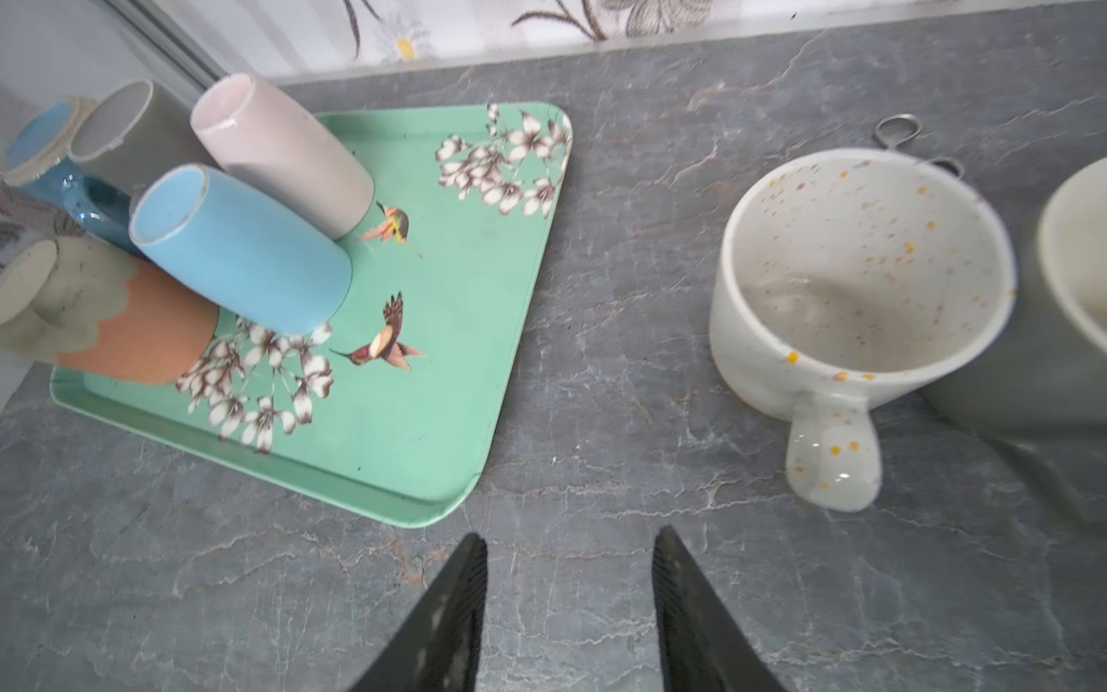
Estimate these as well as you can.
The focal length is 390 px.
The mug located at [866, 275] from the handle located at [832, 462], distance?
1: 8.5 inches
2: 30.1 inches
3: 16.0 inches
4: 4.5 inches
4
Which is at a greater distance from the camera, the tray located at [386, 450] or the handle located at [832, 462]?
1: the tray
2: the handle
1
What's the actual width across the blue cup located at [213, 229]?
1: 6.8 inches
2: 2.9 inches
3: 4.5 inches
2
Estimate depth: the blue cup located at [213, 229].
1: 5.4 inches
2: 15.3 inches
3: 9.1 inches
3
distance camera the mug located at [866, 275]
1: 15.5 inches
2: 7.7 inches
2
